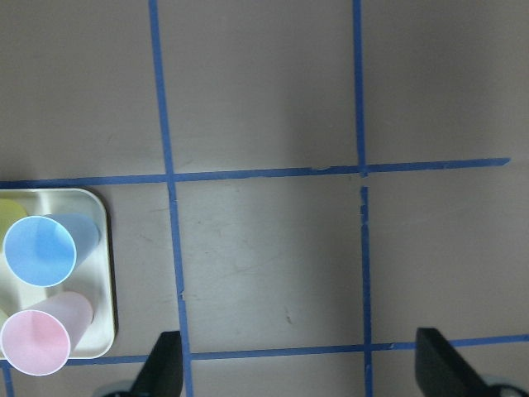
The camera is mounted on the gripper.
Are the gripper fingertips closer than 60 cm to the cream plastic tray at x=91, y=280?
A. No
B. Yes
B

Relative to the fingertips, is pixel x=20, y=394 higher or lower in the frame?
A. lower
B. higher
A

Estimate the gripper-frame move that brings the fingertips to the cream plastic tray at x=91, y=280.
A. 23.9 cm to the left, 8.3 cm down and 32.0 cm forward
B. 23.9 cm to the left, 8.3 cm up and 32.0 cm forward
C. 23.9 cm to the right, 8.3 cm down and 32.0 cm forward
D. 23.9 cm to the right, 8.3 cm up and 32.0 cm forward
A

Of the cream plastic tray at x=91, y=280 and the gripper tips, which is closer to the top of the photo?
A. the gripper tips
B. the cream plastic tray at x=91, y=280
B

